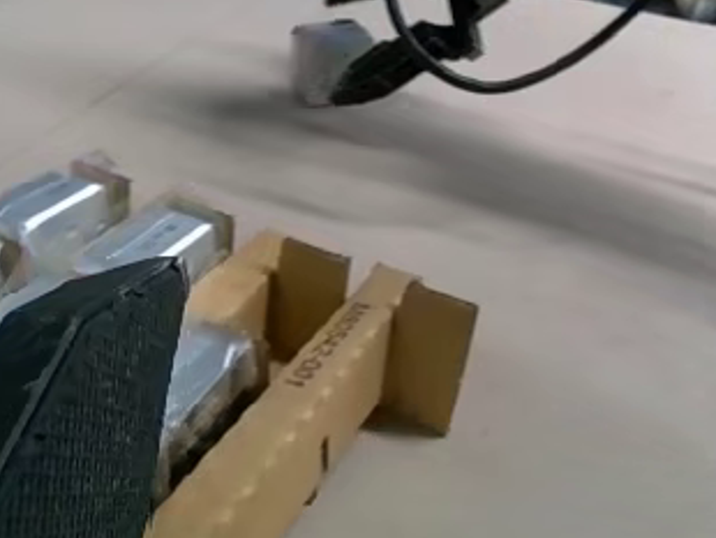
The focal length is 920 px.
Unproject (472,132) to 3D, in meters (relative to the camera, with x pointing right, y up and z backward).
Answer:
(0.059, 0.070, -0.467)

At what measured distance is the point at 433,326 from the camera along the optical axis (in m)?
0.281

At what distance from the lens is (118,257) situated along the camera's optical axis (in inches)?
10.95

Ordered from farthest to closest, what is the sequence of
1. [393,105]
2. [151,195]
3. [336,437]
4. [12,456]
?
[393,105] > [151,195] > [336,437] > [12,456]

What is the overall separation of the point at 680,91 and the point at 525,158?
151 millimetres

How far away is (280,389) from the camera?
9.92 inches

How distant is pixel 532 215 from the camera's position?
0.405 metres

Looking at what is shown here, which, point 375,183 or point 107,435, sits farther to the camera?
point 375,183

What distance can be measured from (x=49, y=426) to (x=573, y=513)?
22.5cm

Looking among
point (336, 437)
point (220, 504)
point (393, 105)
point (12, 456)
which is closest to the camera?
point (12, 456)

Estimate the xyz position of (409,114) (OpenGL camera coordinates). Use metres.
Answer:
(0.027, 0.082, -0.480)

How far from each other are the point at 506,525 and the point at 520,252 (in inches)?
5.69

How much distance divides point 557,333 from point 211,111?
22.4 cm

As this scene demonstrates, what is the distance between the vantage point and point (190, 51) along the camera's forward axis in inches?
20.97

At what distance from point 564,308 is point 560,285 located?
16mm

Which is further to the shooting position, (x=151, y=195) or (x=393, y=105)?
(x=393, y=105)

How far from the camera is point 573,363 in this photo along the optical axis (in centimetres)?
32.3

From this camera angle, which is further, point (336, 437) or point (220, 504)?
point (336, 437)

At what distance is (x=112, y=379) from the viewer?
0.271 feet

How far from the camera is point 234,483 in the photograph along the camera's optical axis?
0.734ft

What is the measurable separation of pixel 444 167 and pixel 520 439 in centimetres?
17.9

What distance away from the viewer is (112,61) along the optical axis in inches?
20.20

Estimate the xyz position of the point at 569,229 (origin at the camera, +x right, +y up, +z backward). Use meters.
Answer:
(0.093, 0.017, -0.398)
